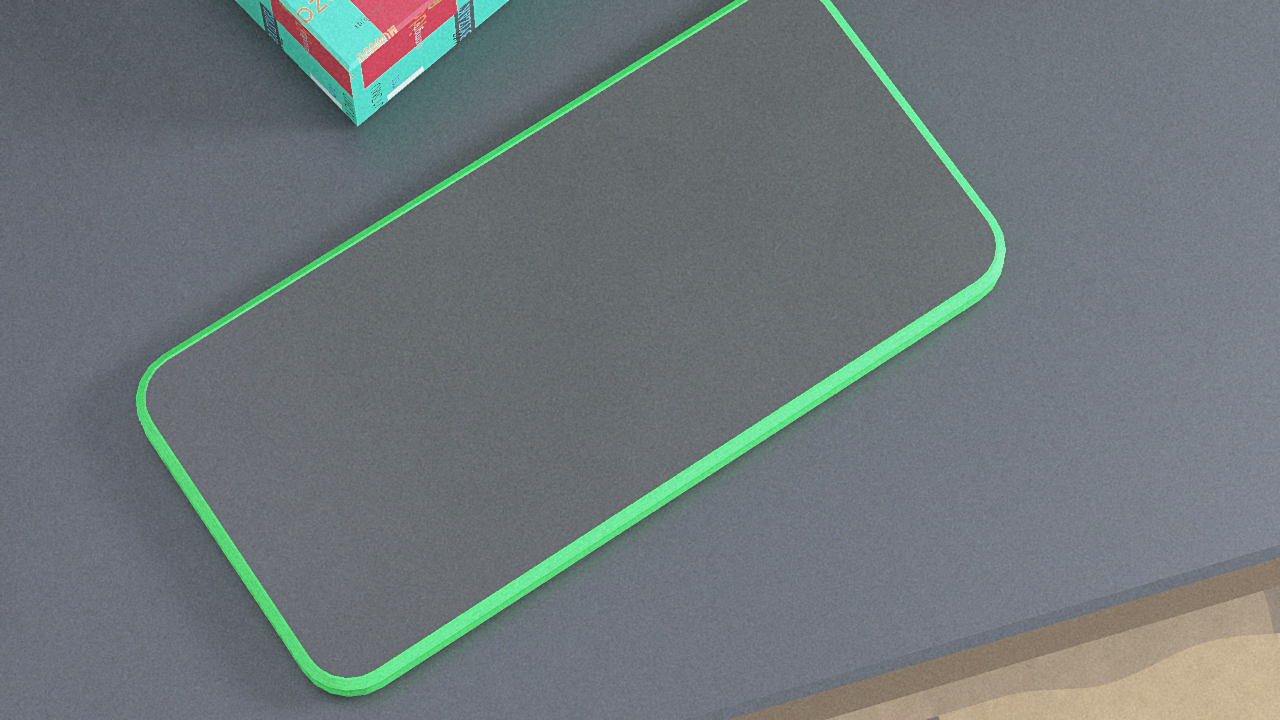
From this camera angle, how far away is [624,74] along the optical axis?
28.41 inches

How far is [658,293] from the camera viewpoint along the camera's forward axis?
707 millimetres

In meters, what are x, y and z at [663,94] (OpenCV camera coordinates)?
(0.005, -0.052, 0.720)

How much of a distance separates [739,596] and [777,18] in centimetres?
11.7

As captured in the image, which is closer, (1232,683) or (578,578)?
(578,578)

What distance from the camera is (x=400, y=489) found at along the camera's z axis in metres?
0.69

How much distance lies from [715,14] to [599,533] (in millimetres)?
110

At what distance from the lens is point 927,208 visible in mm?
713

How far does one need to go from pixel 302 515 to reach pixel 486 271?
0.197 feet

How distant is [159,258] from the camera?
71.6cm

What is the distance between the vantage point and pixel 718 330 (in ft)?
2.31

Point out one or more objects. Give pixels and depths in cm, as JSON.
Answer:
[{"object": "phone", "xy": [566, 336], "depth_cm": 70.4}]

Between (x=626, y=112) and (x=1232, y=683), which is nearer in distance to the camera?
(x=626, y=112)

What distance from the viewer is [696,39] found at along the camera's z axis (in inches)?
28.51

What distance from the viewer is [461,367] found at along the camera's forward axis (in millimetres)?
701

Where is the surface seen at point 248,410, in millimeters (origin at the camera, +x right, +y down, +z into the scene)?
(-75, 10, 698)

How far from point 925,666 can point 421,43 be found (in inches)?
6.16
